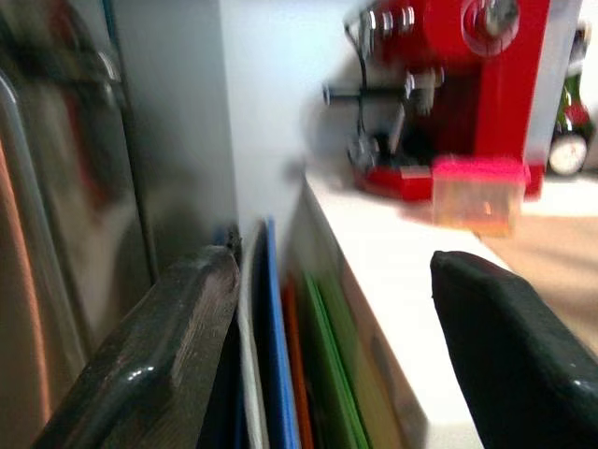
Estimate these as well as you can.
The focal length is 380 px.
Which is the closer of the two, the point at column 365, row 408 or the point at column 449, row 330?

point at column 449, row 330

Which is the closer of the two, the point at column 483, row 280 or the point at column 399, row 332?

point at column 483, row 280

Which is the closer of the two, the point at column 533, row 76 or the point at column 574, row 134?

point at column 533, row 76

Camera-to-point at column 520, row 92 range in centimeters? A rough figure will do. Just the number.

49

